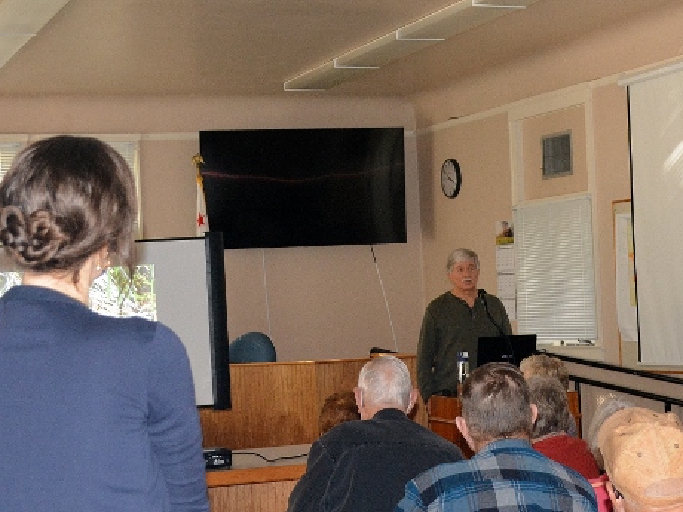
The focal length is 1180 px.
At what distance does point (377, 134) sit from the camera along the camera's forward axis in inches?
426

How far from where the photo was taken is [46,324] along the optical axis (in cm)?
164

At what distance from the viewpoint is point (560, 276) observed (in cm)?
902

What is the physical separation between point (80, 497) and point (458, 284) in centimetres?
617

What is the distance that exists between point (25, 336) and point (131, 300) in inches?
140

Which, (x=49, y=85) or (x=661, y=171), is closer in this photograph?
(x=661, y=171)

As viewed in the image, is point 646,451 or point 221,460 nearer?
point 646,451

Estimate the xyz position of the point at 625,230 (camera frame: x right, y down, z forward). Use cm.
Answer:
(200, -18, 820)

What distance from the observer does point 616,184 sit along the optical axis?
8.30 meters

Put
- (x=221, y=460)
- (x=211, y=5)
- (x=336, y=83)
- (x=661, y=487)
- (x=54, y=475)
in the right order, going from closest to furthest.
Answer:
(x=54, y=475) < (x=661, y=487) < (x=221, y=460) < (x=211, y=5) < (x=336, y=83)

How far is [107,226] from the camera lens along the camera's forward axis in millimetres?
1670

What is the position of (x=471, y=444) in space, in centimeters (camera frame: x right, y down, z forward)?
(32, 47, 291)

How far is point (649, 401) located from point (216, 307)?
3.93m

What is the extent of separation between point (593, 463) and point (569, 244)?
5.46 m

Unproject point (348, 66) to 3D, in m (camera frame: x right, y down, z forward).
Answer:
(0.05, -1.47, 9.12)

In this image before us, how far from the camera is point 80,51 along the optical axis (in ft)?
27.9

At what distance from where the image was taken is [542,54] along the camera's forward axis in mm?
9047

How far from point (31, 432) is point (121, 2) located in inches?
225

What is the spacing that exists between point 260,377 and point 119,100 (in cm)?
448

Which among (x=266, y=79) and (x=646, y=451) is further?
(x=266, y=79)

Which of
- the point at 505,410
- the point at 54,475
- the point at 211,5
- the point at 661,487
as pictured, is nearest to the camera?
the point at 54,475

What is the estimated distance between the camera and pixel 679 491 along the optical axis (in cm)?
194

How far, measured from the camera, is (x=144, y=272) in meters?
5.23
